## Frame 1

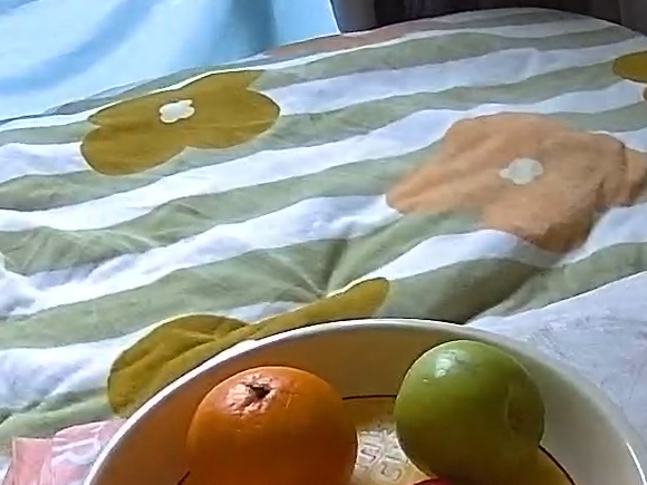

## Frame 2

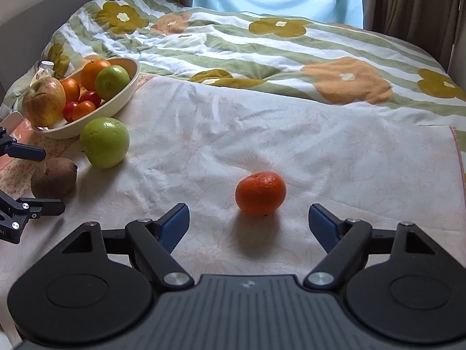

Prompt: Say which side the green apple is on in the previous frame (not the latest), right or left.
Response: right

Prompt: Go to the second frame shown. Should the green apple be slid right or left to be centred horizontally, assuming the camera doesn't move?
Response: right

